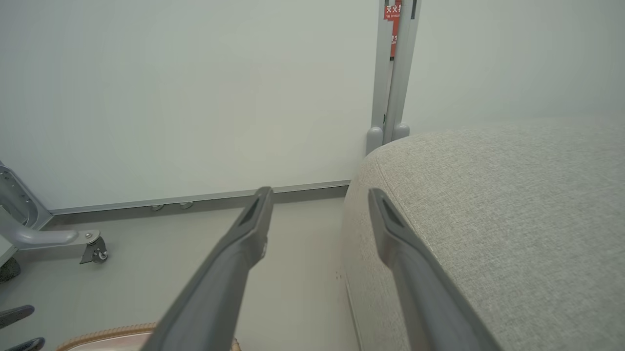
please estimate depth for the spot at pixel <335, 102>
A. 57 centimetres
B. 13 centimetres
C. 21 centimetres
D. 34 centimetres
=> A.
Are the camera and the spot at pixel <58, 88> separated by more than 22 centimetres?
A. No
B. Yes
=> B.
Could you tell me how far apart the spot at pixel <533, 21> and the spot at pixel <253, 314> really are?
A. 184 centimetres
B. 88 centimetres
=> B.
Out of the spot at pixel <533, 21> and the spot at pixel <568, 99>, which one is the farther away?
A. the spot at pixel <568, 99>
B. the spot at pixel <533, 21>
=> A.
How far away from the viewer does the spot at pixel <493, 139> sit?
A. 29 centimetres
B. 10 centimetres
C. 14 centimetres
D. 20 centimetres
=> A.
